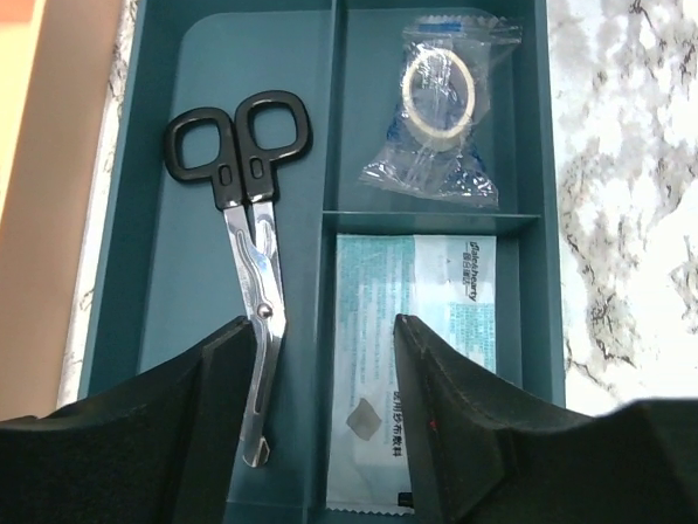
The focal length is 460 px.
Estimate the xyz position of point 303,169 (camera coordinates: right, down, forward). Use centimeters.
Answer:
(-1.9, -3.8, 18.8)

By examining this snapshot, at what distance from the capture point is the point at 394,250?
17.2 centimetres

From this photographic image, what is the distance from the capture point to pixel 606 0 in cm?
19.7

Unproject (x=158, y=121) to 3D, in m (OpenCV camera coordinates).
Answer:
(-0.078, -0.058, 0.187)

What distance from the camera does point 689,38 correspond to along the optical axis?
0.190 meters

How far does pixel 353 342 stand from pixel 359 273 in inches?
1.01

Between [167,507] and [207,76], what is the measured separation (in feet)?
0.592

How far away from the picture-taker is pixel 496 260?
0.171 m

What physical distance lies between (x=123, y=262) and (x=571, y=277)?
16.6 centimetres

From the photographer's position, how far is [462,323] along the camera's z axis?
0.543 feet

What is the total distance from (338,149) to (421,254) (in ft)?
0.184

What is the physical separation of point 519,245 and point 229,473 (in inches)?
4.90

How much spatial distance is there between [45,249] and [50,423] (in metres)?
0.131

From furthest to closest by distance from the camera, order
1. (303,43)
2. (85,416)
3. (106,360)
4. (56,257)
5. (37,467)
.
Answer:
(303,43) → (56,257) → (106,360) → (85,416) → (37,467)

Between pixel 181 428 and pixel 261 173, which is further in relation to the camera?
pixel 261 173

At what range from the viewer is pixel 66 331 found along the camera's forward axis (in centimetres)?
18.1

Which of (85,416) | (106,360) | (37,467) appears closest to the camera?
(37,467)

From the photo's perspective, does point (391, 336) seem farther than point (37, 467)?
Yes

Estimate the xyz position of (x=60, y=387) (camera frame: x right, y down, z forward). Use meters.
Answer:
(-0.114, 0.050, 0.178)

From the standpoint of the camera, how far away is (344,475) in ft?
0.525

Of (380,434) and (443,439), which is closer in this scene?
(443,439)

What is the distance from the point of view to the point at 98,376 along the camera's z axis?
15.1 centimetres

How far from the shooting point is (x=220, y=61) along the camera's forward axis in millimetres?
202
